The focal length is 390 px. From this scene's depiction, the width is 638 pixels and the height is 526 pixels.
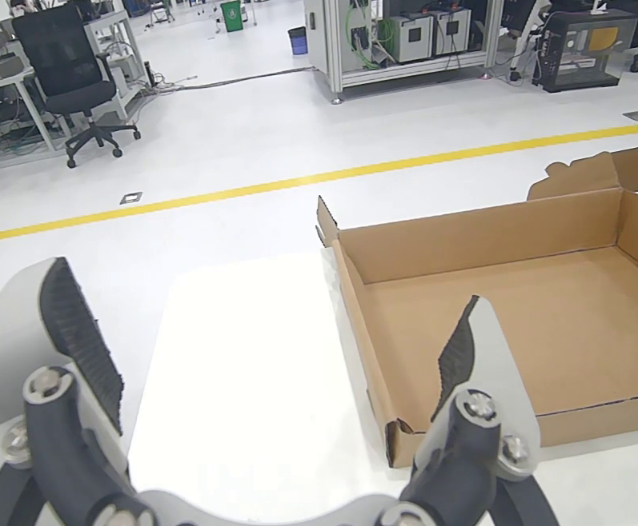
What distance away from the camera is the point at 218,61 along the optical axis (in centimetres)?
449.5

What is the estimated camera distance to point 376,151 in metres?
2.357

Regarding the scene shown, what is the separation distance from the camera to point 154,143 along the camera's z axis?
2.860m

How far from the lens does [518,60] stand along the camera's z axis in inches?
118.38

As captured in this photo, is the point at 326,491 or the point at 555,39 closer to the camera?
the point at 326,491

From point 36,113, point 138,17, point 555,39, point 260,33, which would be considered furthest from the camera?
point 138,17

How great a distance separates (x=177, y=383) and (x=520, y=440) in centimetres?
33.6

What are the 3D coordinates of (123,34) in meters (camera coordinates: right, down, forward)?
(-2.155, -2.558, 3.992)

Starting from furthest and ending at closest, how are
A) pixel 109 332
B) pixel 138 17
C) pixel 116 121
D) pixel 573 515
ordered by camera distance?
pixel 138 17 → pixel 116 121 → pixel 109 332 → pixel 573 515

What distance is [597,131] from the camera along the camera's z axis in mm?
2278

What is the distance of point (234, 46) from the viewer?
16.039ft

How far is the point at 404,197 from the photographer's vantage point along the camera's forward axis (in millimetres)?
1941

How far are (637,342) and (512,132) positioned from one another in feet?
7.616

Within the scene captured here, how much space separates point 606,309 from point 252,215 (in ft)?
5.519

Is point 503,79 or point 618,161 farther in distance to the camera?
point 503,79

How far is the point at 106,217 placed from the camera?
2.062 meters

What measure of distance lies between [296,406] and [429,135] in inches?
93.99

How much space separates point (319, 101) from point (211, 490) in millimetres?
3212

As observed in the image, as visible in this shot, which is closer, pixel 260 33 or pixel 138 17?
pixel 260 33

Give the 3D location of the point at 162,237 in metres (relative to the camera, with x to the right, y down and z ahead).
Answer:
(-0.785, -0.129, 1.842)

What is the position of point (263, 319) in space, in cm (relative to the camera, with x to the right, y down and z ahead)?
(-6.1, 6.2, 41.8)

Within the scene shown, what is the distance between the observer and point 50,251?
72.52 inches

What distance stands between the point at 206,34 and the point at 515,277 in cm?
650.8
